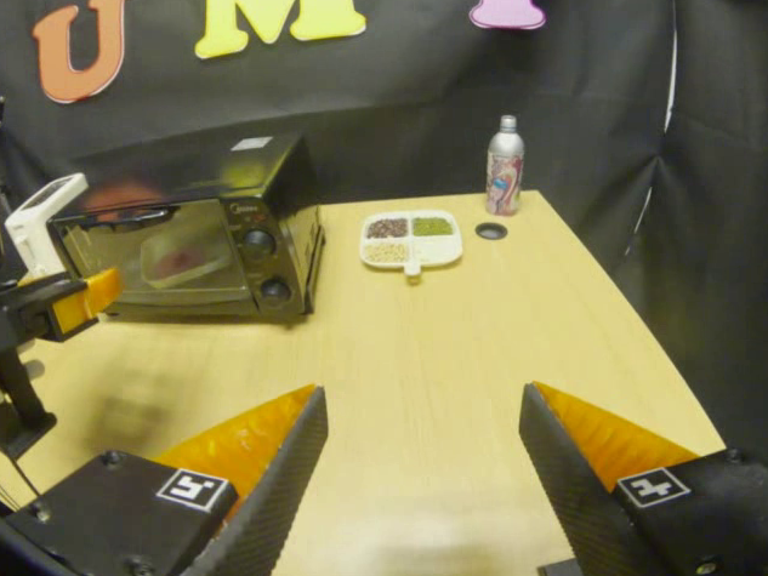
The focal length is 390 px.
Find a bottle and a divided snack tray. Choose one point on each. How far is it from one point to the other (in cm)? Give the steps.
Bottle: pixel (502, 187), depth ≈ 65.7 cm
Divided snack tray: pixel (410, 238), depth ≈ 61.0 cm
Difference in the image plane ≈ 18.9 cm
Depth difference = 65.7 - 61.0 = 4.7 cm
Total distance = sqrt(difference in the image plane^2 + depth difference^2) = sqrt(18.9^2 + 4.7^2) = 19.5 cm
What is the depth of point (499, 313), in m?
0.473
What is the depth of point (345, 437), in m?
0.321
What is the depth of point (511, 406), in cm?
34.7
